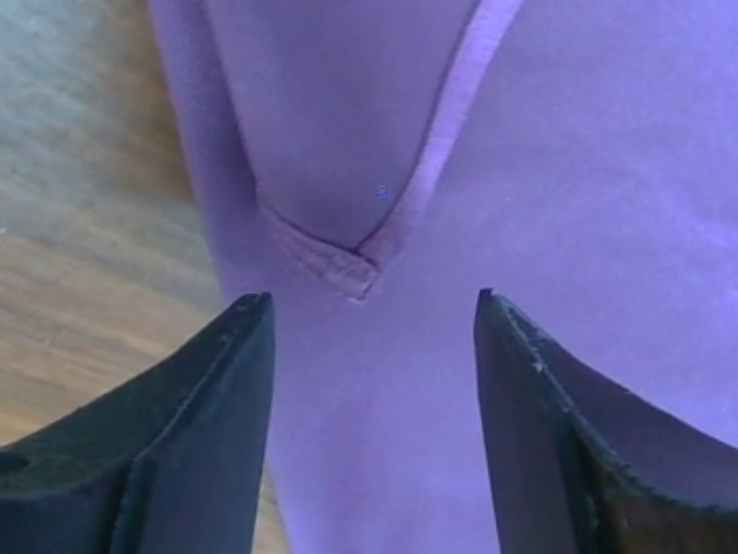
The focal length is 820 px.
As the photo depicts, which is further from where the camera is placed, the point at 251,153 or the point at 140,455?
the point at 251,153

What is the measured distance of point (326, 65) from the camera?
146 mm

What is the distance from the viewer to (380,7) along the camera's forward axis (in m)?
0.14

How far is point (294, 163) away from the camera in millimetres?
157

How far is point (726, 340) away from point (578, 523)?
16.4 centimetres

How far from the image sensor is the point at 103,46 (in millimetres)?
140

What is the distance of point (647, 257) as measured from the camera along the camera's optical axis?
19.3 centimetres

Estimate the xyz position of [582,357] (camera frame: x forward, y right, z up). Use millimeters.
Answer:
(211, 55, -20)

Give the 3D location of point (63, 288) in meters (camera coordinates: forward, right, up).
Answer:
(0.170, -0.063, -0.002)

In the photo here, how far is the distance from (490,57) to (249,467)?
8.6 cm

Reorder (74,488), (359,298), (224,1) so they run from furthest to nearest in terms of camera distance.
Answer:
(359,298), (224,1), (74,488)

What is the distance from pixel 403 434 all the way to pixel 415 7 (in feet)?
0.37

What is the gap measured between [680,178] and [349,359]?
0.09 m

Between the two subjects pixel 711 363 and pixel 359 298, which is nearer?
pixel 359 298

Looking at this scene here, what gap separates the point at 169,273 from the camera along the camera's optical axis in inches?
6.80

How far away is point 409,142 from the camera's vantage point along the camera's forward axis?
0.525 feet

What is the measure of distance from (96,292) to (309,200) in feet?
0.16

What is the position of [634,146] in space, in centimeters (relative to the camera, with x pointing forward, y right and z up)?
(17.3, 5.7, 2.8)

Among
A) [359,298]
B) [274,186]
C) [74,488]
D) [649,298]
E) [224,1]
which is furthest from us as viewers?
[649,298]

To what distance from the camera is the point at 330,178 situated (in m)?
0.16

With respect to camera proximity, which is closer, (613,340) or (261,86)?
(261,86)

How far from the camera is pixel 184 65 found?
143 mm

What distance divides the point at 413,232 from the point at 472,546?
0.12 meters
